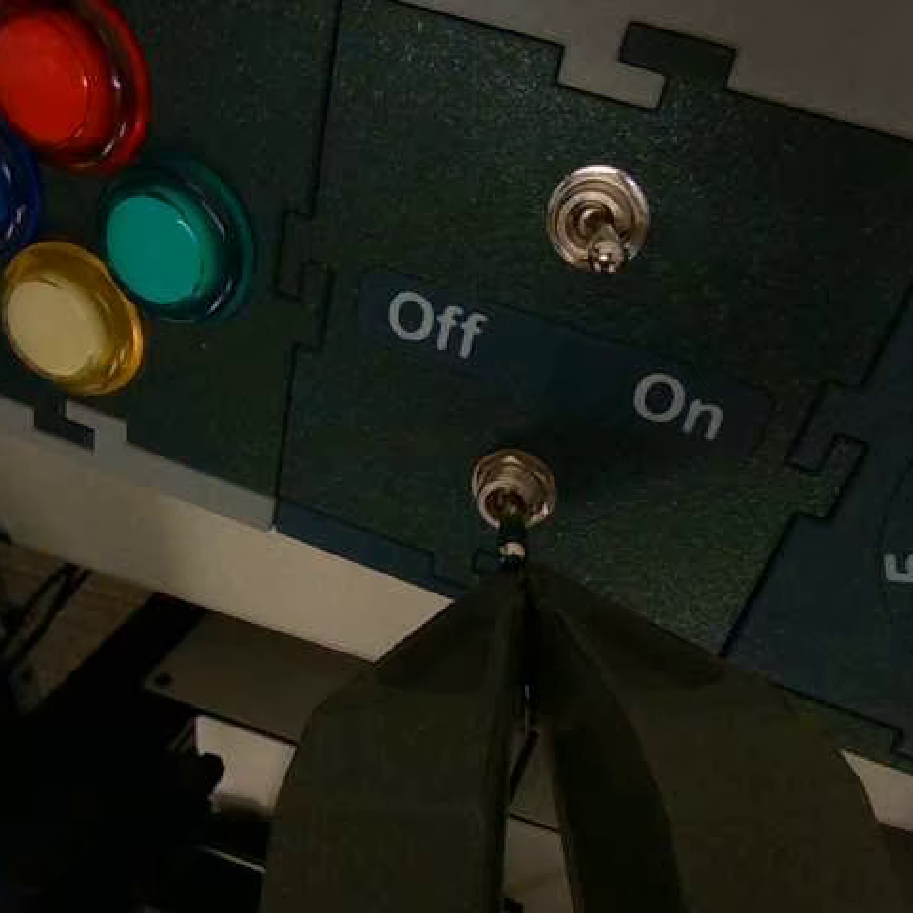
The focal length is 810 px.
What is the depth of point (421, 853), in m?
0.069
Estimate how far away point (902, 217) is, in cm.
11.6
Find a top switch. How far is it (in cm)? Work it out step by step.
Pixel: (600, 217)
Opposite edges: (544, 219), (649, 219)
Span in pixels = 649 − 544 = 105 px
Actual span ≈ 1.6 cm
Distance = focal length × actual span ÷ span in pixels = 810 × 1.6 ÷ 105 = 12.3 cm
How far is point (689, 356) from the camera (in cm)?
13.4
